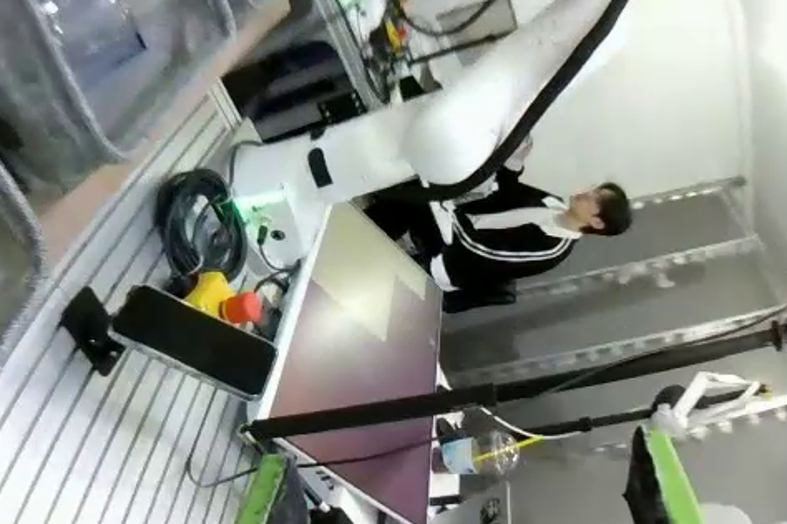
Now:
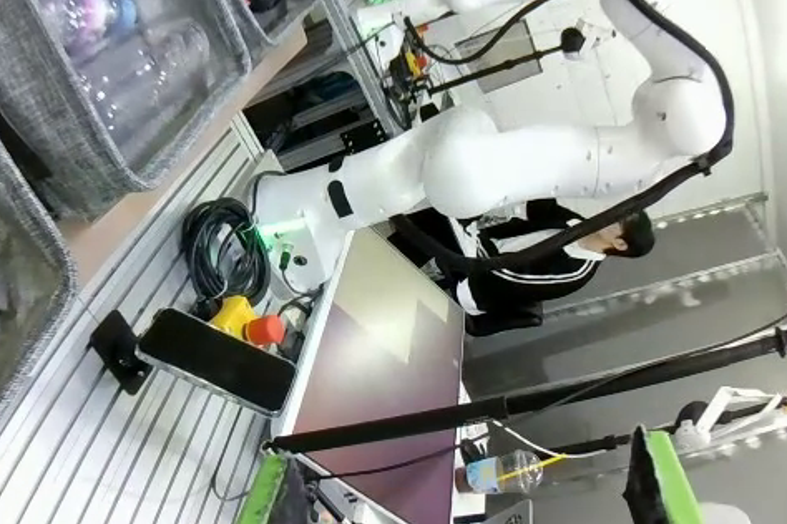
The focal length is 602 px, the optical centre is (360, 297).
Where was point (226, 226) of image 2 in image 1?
[202, 198]
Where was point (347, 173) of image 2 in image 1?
[328, 142]
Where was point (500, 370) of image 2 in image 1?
[472, 347]
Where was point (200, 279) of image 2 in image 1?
[174, 254]
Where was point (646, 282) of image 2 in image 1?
[620, 262]
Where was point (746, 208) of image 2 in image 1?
[723, 191]
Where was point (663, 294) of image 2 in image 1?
[637, 274]
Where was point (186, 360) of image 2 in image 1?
[161, 340]
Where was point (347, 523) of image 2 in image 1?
[325, 507]
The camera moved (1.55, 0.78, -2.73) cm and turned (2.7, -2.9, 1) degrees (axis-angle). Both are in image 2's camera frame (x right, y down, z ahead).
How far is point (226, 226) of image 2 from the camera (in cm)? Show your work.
Match in image 1: (202, 198)
Lens distortion: small
Corrected for the turn = (202, 198) rotated by (-2.7, 2.9, -1) degrees = (234, 230)
Disparity in x = 234 - 226 = 8 px, too small to triangulate
Depth by eye ~ 85.1 cm
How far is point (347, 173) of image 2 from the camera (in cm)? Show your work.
Match in image 1: (328, 142)
Lens distortion: small
Corrected for the turn = (328, 142) rotated by (-2.7, 2.9, -1) degrees = (356, 172)
Disparity in x = 356 - 347 = 9 px, too small to triangulate
Depth by eye ~ 87.8 cm
